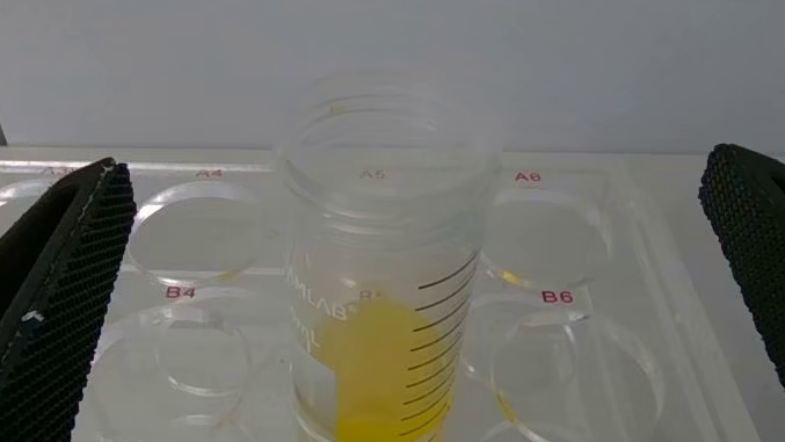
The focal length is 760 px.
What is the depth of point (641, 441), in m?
0.196
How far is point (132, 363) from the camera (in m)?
0.207
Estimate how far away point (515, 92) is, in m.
0.281
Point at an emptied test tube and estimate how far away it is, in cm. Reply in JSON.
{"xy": [386, 282], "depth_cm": 10.3}
